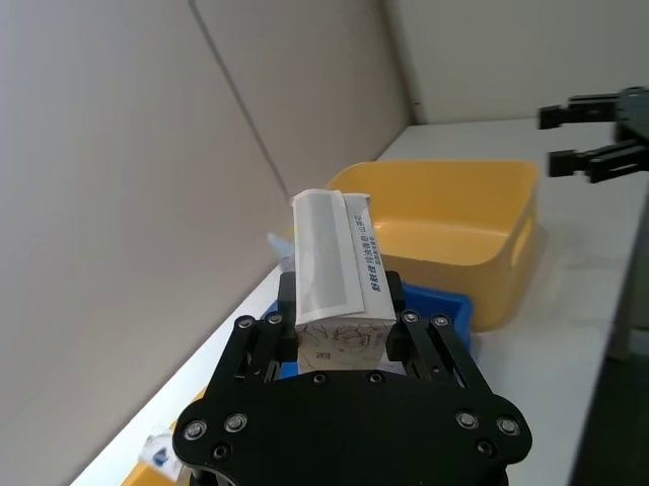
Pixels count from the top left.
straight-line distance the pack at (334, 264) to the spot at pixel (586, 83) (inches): 30.5
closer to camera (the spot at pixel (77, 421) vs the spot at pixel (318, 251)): spot at pixel (318, 251)
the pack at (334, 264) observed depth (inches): 5.9
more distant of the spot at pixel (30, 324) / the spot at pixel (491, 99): spot at pixel (491, 99)
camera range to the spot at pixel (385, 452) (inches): 3.4
